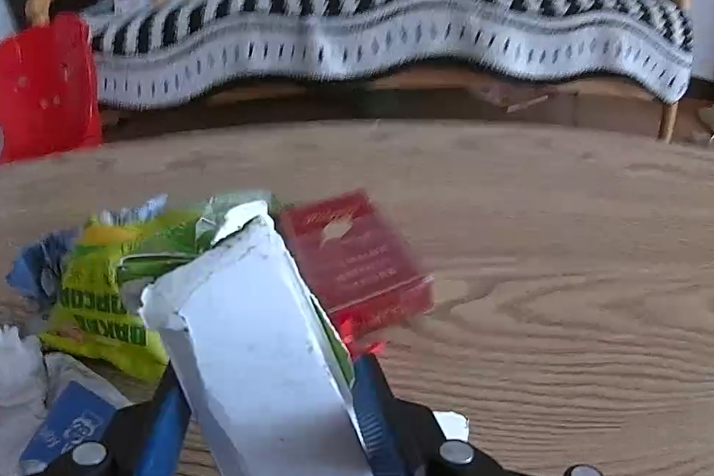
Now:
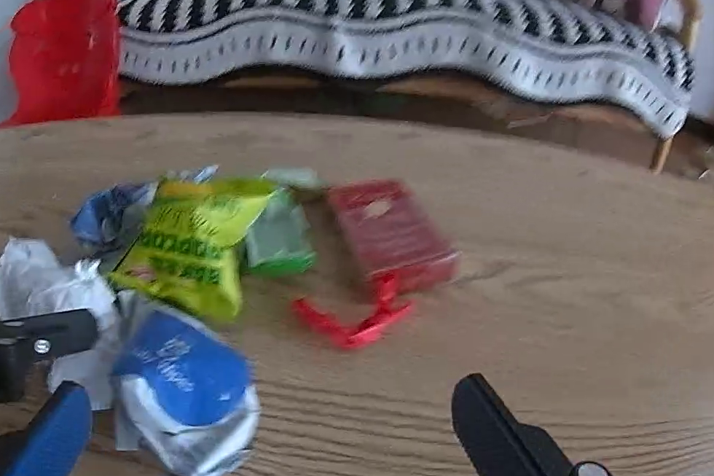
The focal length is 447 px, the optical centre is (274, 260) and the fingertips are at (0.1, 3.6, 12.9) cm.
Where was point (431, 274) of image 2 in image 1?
[402, 305]
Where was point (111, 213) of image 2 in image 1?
[48, 263]
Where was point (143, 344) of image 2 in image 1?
[51, 423]
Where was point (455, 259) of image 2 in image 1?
[432, 283]
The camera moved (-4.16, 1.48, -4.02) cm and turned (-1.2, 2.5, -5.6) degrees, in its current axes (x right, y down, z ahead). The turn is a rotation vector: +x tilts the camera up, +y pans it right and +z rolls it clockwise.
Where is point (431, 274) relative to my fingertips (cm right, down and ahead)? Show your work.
Same point in image 1: (402, 305)
Lens distortion: too large to triangulate
Depth ~ 24.9 cm
Right of the camera ~ 9.2 cm
Down from the camera ~ 0.8 cm
From the fingertips = (right, down, depth) - fingertips = (9.2, 0.8, 24.9) - (0.1, 3.6, 12.9) = (9.1, -2.8, 12.0) cm
Between the fingers? no
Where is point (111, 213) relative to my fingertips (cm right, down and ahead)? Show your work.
Same point in image 1: (48, 263)
Lens distortion: too large to triangulate
Depth ~ 28.3 cm
Right of the camera ~ -10.9 cm
Down from the camera ~ -3.2 cm
From the fingertips = (right, down, depth) - fingertips = (-10.9, -3.2, 28.3) - (0.1, 3.6, 12.9) = (-11.0, -6.8, 15.4) cm
Between the fingers? no
